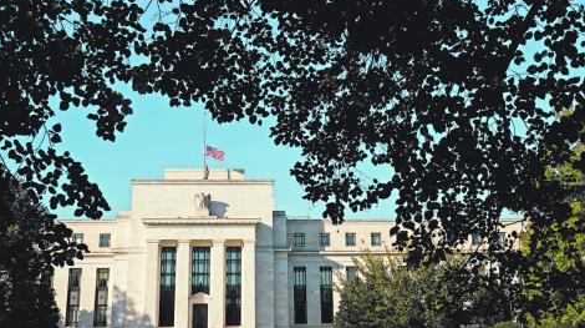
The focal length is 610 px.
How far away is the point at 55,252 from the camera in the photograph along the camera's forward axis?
10.1 meters

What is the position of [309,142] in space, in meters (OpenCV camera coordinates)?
(0.38, -0.49, 13.93)

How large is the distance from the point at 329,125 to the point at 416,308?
2263cm

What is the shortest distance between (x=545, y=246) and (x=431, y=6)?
5.29 meters

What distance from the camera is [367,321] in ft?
135

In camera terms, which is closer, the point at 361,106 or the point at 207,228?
the point at 361,106

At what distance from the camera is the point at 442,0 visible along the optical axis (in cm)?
1118

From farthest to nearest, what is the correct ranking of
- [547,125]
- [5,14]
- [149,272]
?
[149,272], [547,125], [5,14]

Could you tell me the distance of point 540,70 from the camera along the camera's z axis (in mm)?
10970

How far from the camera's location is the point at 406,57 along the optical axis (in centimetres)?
1132

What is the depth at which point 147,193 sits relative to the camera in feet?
260

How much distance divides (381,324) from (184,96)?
2679cm

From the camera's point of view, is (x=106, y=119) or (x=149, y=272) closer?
(x=106, y=119)

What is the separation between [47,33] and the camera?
982 cm

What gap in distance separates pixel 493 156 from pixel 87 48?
7604 millimetres

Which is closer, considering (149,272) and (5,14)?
(5,14)

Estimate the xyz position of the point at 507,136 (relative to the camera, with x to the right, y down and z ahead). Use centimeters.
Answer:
(399, -51, 1140)

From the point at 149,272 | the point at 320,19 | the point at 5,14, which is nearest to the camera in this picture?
the point at 5,14

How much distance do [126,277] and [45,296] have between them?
17337 millimetres

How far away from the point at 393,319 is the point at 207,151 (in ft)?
145

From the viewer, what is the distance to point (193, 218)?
76234 millimetres

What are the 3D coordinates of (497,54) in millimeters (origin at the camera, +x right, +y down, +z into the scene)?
(3405, -1825, 10151)

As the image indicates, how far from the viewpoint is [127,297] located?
76619 millimetres
